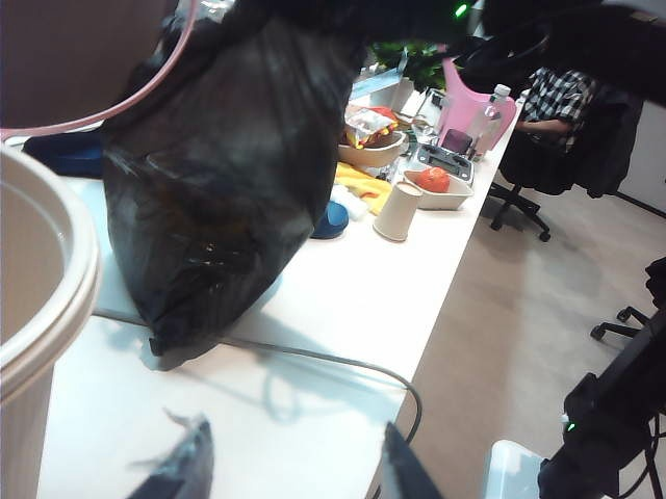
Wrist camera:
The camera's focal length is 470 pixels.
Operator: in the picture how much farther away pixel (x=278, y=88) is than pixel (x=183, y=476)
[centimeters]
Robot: 34.2cm farther.
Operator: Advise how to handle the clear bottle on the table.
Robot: Grip its middle gently and keep it upright.
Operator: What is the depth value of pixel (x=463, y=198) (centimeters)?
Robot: It's roughly 110.9cm from the lens.
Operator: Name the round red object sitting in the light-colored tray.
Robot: It looks like a tomato.
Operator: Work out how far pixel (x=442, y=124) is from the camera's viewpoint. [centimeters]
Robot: It's roughly 137.8cm from the lens.
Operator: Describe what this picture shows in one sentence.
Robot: A black plastic bag hangs over a long white table scattered with containers, food and other items, with robot arms in view and a person in a checkered shirt seated in the background.
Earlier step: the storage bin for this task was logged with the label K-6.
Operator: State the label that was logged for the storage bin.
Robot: The storage bin was logged with the label K-6.
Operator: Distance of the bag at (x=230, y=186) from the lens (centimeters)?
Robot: I'd estimate 45.3cm.
